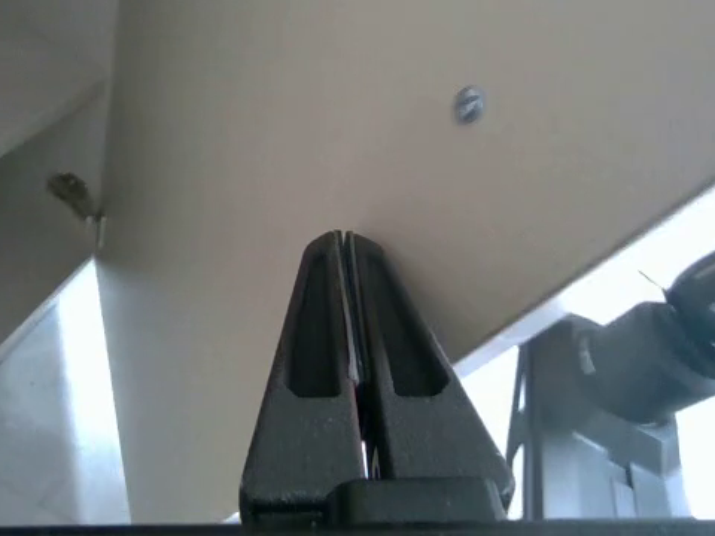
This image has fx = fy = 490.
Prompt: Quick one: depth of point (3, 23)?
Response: ~15.4 inches

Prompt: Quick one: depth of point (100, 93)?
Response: ~16.7 inches

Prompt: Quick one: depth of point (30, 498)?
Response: ~21.0 inches

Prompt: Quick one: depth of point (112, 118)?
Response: ~17.3 inches

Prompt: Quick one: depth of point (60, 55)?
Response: ~15.9 inches

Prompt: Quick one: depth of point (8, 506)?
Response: ~20.3 inches

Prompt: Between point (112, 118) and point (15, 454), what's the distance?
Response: ~16.9 inches

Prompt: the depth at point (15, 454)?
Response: ~21.6 inches

